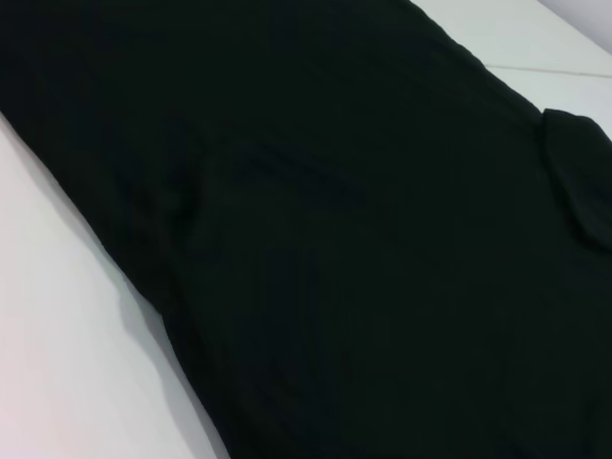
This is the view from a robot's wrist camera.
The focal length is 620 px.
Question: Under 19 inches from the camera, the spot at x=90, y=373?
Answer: Yep.

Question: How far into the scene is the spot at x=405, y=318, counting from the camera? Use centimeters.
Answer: Around 31 centimeters.

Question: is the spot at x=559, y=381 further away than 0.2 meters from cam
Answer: Yep.

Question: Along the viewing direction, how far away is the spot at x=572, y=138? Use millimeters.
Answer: Around 555 millimeters.

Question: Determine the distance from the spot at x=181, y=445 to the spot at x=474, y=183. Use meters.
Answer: About 0.30 meters apart.

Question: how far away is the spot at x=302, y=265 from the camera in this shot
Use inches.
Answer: Roughly 12 inches from the viewpoint.

